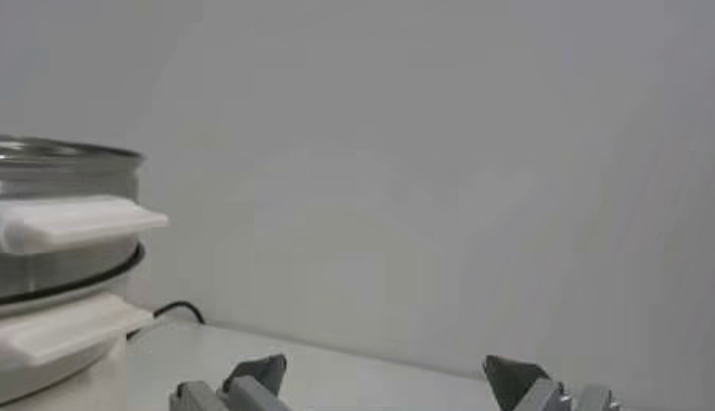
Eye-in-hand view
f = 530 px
How far does the spot at (x=71, y=87) lie from the point of view of this shot?
Approx. 28 inches.
How far does the spot at (x=631, y=75) lie from the point of view of this shot?
Approx. 20 inches.
How far does the spot at (x=210, y=195) lie from the point of view of this shot?
Approx. 26 inches.
How far does the spot at (x=51, y=136) lie from the point of view of this shot?
Approx. 28 inches.
How far does the spot at (x=219, y=280) lie from the point of view of this shot?
Approx. 26 inches.
